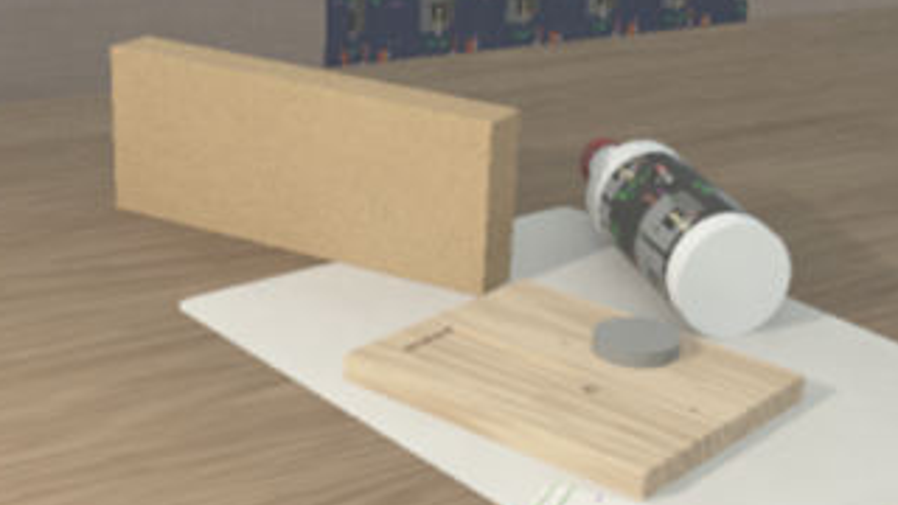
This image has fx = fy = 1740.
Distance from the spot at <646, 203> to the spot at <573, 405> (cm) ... 18 cm
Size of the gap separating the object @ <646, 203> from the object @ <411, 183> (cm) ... 6 cm
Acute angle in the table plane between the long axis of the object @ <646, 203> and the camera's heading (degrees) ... 16 deg
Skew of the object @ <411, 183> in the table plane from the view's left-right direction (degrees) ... 29 deg
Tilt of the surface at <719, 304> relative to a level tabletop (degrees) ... 90 deg
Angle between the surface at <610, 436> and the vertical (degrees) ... 90 deg
